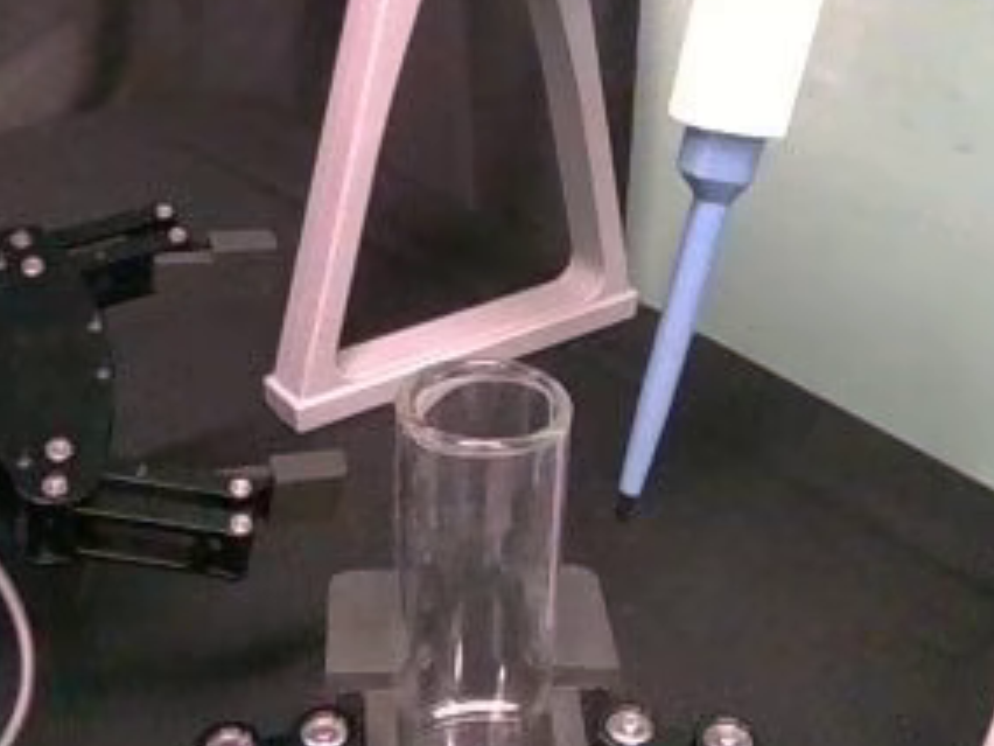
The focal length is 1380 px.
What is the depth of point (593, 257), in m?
0.579
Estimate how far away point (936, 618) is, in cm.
41.8
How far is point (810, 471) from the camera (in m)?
0.486
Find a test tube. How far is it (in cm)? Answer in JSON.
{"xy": [481, 425], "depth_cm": 14.8}
